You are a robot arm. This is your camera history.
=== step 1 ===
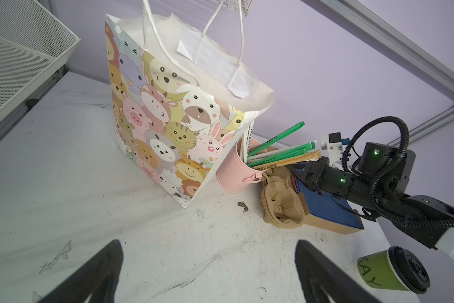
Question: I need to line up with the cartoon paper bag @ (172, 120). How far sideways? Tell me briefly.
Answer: 5.0 cm to the left, roughly.

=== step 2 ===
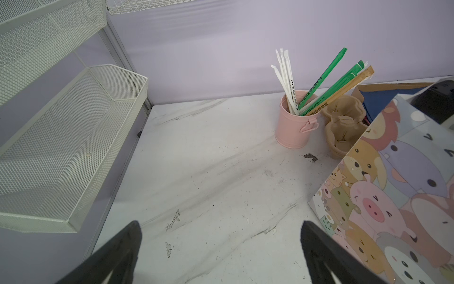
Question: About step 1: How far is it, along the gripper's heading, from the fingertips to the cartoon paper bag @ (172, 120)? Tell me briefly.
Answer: Roughly 17.2 cm.

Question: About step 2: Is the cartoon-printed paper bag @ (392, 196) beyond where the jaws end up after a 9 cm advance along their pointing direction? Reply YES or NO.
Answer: NO.

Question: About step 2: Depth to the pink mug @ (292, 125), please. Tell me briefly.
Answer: Around 39.0 cm.

